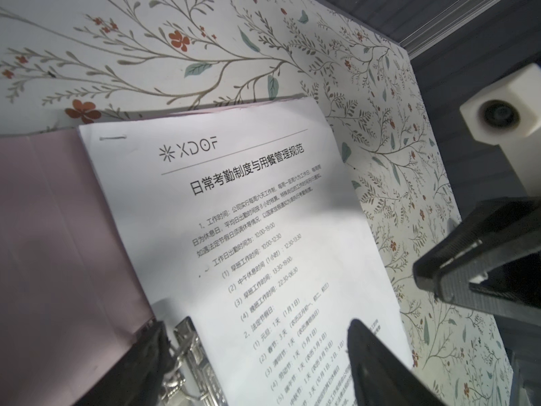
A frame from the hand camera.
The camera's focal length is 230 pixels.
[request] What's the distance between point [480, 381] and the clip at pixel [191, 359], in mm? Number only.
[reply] 519
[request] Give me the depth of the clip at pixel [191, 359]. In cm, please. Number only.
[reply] 12.6
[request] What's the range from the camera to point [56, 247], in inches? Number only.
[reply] 4.0
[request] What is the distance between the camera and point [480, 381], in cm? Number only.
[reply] 40.1
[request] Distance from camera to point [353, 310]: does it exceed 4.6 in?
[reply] yes
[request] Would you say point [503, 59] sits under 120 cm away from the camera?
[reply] yes
